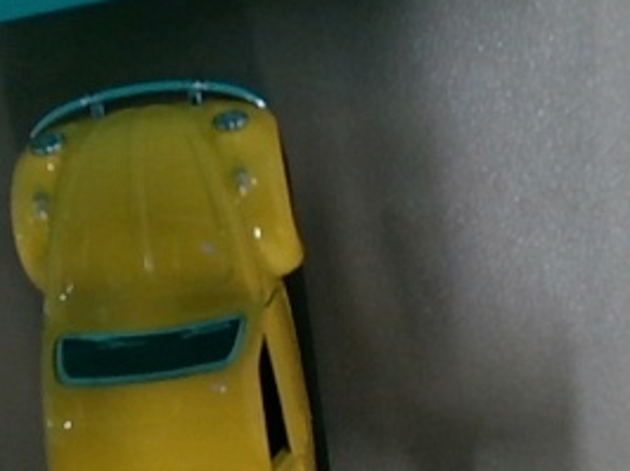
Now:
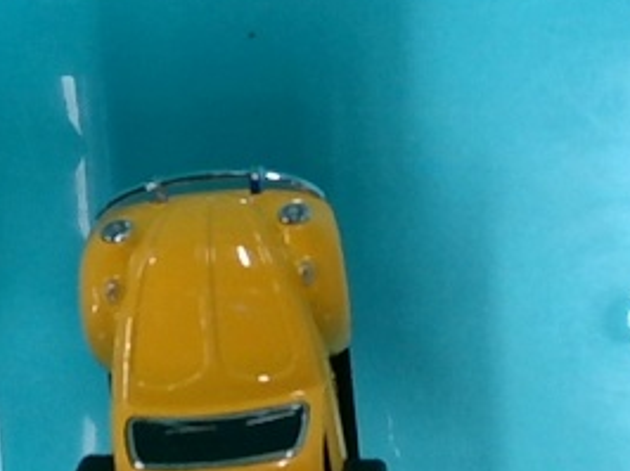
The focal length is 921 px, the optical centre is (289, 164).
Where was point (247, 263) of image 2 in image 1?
moved
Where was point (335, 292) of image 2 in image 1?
moved
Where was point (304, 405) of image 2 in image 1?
moved
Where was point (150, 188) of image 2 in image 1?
moved
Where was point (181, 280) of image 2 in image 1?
moved
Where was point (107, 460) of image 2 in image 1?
on the gripper
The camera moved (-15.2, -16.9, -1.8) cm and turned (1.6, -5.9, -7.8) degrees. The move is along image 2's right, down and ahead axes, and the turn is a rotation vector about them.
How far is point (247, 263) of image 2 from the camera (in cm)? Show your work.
Match in image 1: it moved, so can't triangulate
Depth by eye ≈ 15.3 cm
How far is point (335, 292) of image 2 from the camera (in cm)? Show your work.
Match in image 1: it moved, so can't triangulate
Depth by eye ≈ 16.1 cm
